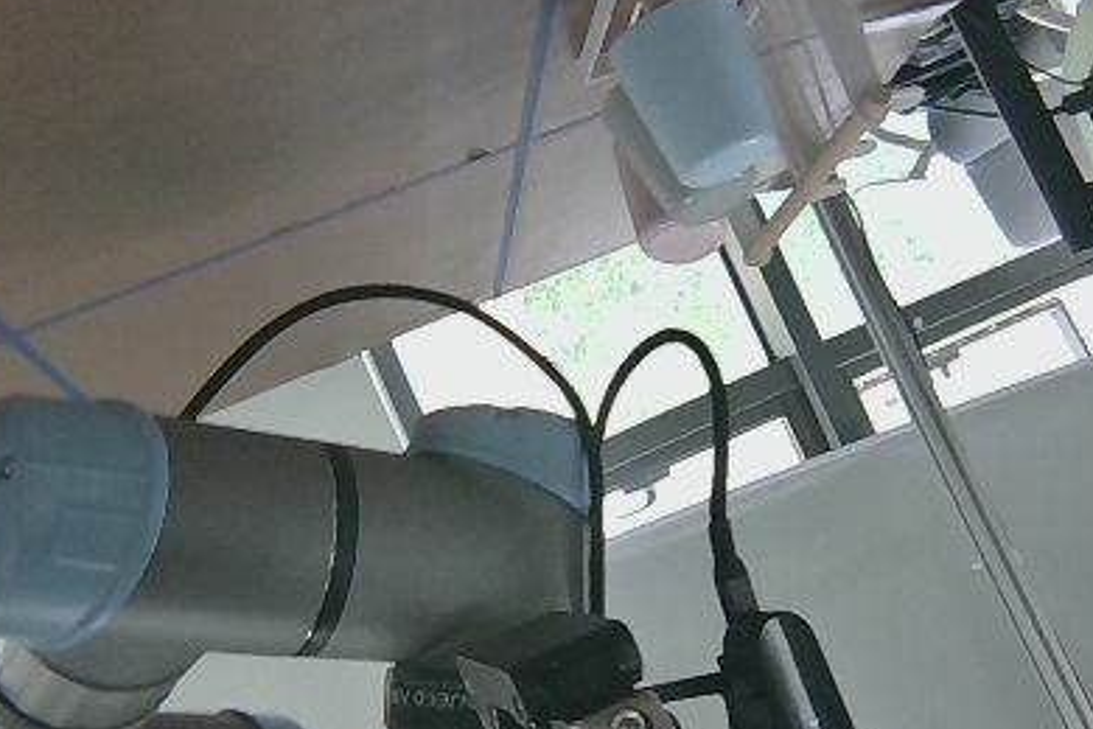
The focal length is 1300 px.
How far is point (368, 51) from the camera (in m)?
0.756
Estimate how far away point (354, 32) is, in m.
0.728
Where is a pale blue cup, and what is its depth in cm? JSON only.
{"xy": [685, 63], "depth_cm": 69.2}
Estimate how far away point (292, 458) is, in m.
0.453
